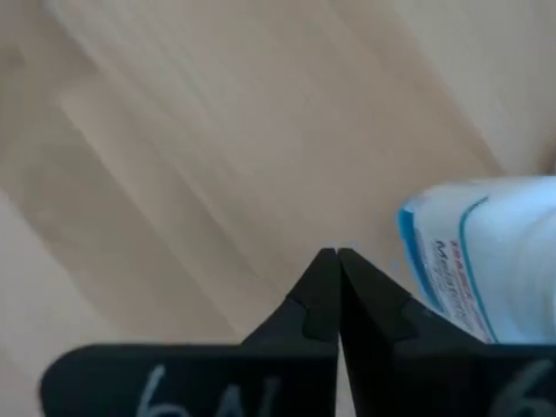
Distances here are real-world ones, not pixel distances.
> need distance pixel (244, 77) to pixel (31, 102)
Reply in plain English.
The distance is about 102 mm.
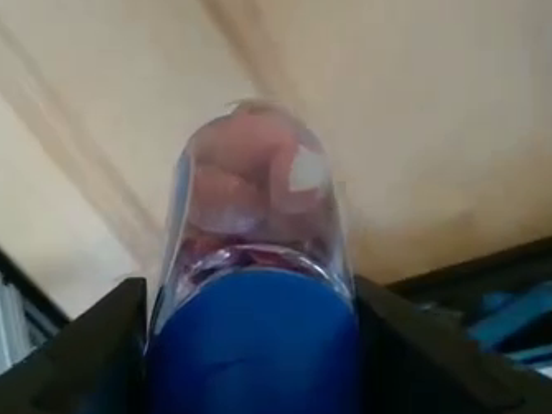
> need distance pixel (353, 170) to pixel (516, 47)
Reply in plain English.
The distance is about 73 mm.
